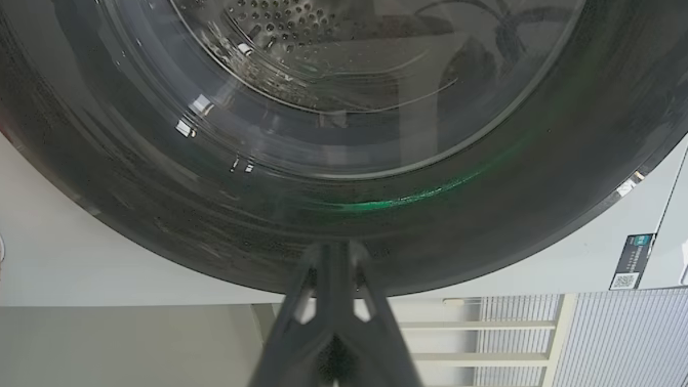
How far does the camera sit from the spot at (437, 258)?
About 39.8 cm
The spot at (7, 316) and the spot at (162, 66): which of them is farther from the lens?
The spot at (7, 316)
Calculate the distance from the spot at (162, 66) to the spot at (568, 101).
About 29.5 cm
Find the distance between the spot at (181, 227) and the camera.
About 39.0 cm
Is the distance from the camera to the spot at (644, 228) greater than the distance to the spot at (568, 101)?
Yes
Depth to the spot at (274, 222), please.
About 40.0 cm
